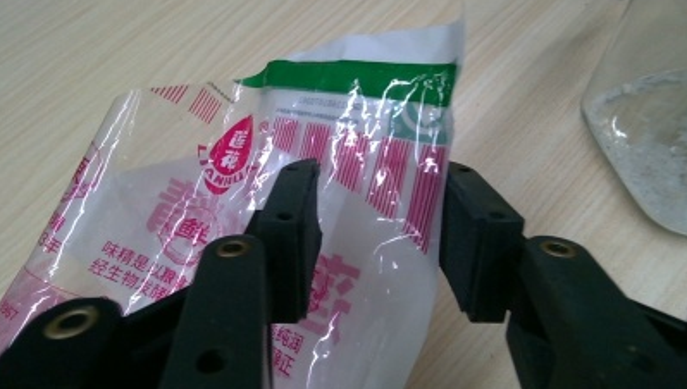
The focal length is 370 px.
Depth of the packet at (379, 259) from the viewer?
A: 9.8 centimeters
B: 15.1 centimeters
Answer: A
Depth of the surface at (92, 277) from the viewer?
A: 11.0 centimeters
B: 6.7 centimeters
Answer: A
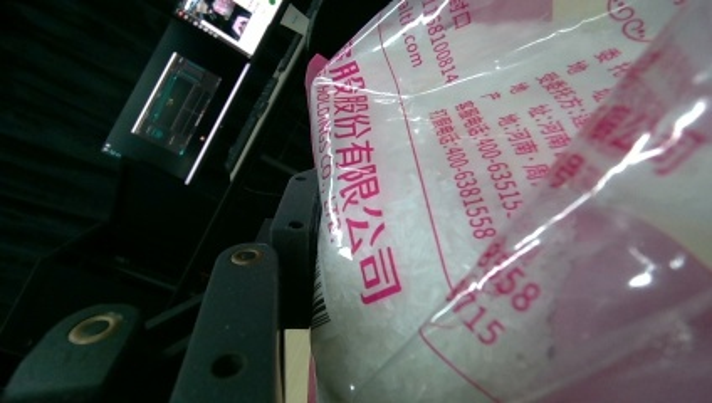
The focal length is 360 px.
Depth of the bag at (506, 168) from the viewer?
A: 8.0 centimeters
B: 4.6 centimeters
C: 13.8 centimeters
Answer: A
Depth of the surface at (49, 222) from the viewer?
A: 77.6 centimeters
B: 155.6 centimeters
Answer: B
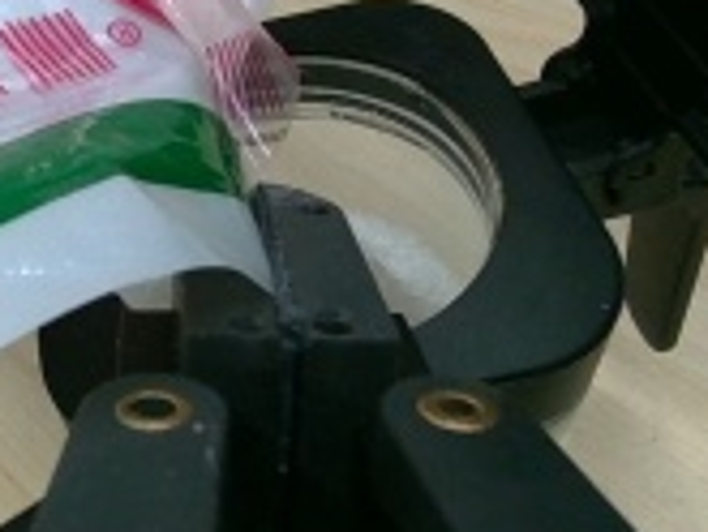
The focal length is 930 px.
Depth of the surface at (306, 396) from the viewer?
A: 17.1 centimeters
B: 8.1 centimeters
Answer: B
Depth of the surface at (602, 263) from the viewer?
A: 11.9 centimeters
B: 56.6 centimeters
C: 25.9 centimeters
Answer: A
